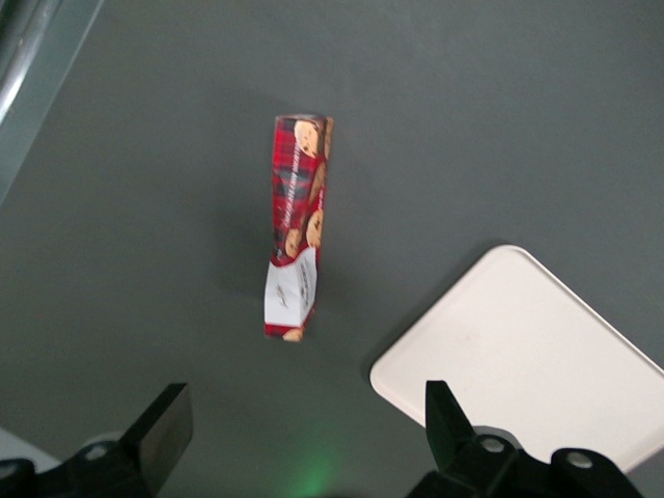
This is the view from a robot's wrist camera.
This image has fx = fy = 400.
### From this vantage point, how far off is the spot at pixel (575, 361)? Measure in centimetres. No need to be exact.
53 centimetres

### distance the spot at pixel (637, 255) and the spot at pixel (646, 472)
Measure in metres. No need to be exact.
0.33 metres

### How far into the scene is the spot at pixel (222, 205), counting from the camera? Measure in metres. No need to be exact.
0.49 metres

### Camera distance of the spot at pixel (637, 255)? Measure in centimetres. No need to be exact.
48 centimetres

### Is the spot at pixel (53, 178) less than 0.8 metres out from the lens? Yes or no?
yes

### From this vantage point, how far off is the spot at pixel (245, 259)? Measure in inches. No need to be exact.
20 inches

